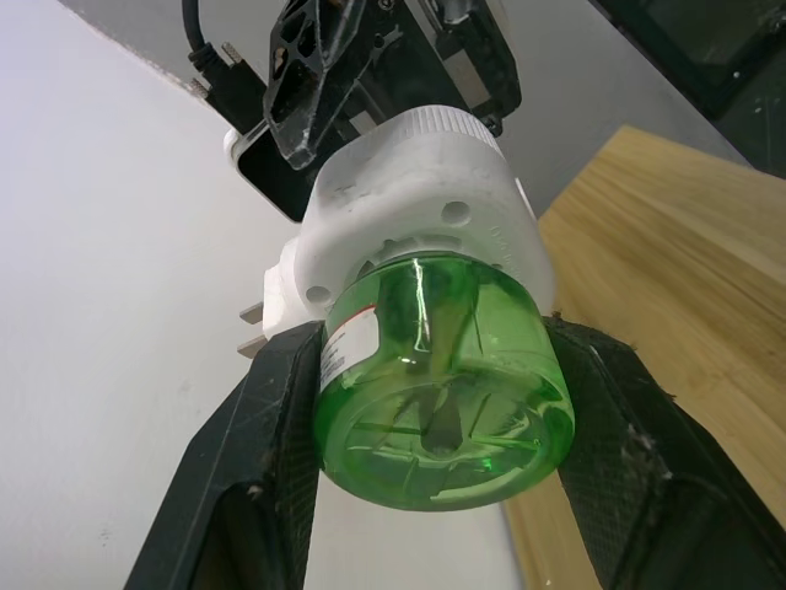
Question: Quick one: depth of the bottle? Tell me briefly.
Answer: 0.069 metres.

Question: 0.071 metres wide hole, the bottle pass or not
Write 1 for yes and 0 for no.
Answer: 1

